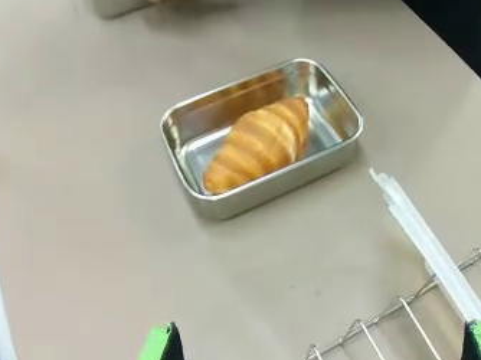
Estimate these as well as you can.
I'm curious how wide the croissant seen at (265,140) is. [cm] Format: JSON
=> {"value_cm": 6.0}
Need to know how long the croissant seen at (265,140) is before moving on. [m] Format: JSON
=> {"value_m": 0.103}
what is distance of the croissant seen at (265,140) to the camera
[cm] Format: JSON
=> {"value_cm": 48.6}
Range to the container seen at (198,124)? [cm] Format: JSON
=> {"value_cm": 53.5}
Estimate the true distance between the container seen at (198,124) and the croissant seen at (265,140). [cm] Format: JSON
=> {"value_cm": 8.9}
